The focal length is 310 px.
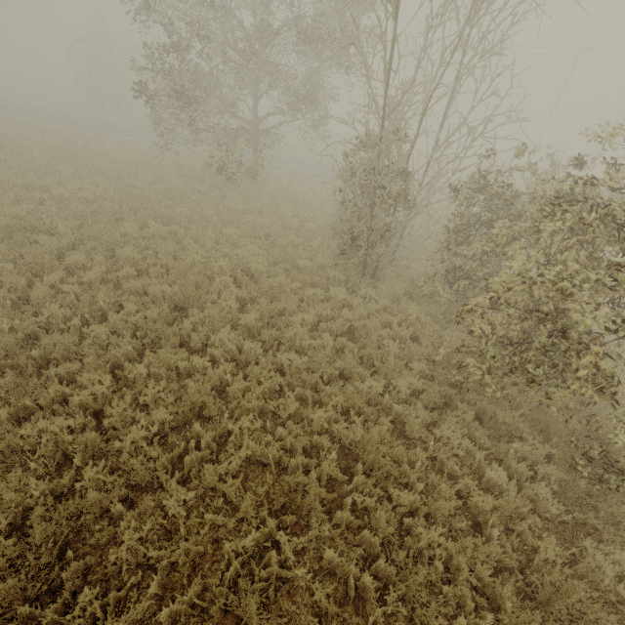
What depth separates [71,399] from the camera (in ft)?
16.3

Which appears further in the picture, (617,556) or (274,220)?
(274,220)

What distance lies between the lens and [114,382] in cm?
555

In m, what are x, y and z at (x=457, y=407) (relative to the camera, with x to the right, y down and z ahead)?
(2.97, 1.95, 6.40)

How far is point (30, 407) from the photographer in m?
5.04

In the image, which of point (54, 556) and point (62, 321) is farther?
point (62, 321)

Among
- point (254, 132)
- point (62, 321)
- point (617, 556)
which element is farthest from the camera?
point (254, 132)

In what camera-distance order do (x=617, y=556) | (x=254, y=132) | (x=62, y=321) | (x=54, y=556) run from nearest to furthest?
(x=54, y=556)
(x=617, y=556)
(x=62, y=321)
(x=254, y=132)

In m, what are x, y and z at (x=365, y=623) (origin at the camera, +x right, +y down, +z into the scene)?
(0.63, 3.66, 3.67)

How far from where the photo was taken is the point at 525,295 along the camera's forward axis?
217 inches

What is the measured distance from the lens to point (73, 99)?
3484 centimetres

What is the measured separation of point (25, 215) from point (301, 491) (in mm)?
11994

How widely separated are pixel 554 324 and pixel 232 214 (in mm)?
11684

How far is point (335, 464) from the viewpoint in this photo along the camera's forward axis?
495 cm

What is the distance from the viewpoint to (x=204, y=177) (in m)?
16.2

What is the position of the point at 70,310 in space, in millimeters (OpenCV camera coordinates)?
(-5387, -54, 6965)

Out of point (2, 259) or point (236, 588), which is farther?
point (2, 259)

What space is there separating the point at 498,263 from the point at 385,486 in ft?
20.7

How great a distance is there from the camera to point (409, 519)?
459 centimetres

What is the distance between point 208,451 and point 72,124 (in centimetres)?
2995

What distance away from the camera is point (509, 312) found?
579cm

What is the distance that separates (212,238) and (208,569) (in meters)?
9.14
